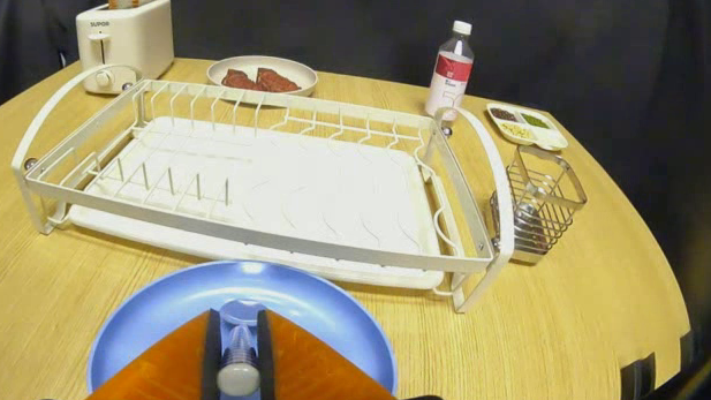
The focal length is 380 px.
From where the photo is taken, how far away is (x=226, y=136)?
43.1cm

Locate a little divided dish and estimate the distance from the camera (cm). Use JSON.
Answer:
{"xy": [527, 126], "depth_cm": 67.3}

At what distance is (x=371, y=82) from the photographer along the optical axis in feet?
2.468

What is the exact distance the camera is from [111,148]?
1.146 ft

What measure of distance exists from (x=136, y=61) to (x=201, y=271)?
16.47 inches

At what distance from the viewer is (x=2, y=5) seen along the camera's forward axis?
1.461ft

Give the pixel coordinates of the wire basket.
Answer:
[542, 200]

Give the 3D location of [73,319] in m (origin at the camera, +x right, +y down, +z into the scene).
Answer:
(-0.189, 0.107, 0.201)

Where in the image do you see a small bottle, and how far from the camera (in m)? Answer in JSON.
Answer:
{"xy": [451, 67], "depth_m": 0.555}

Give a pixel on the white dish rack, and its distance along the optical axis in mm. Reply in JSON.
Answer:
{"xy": [248, 188], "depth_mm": 365}

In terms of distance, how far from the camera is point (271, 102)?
0.426 m

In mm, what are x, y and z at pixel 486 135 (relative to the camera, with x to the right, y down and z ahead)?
(110, -55, 293)

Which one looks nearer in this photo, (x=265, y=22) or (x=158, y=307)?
(x=158, y=307)

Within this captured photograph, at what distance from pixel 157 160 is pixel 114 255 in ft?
0.495

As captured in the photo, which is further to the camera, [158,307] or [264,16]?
[264,16]

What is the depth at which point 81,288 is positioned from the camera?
22.3cm

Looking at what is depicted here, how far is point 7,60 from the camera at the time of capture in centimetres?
53.6

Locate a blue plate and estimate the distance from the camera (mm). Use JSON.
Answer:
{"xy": [150, 326], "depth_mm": 207}

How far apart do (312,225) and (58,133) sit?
36.4 centimetres

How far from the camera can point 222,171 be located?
0.377 metres

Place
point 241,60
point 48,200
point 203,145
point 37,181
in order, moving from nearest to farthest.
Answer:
point 37,181 < point 48,200 < point 203,145 < point 241,60

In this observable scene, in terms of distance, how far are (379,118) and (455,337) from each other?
0.979 ft

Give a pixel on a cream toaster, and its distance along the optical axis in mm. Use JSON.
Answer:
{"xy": [123, 38], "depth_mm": 412}
